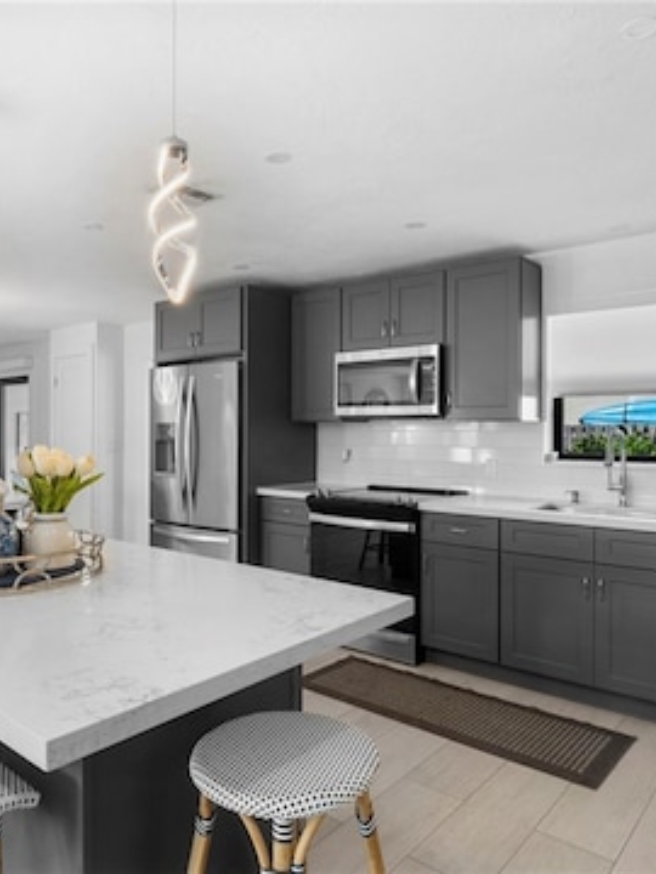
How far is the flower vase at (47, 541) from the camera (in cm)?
214.1
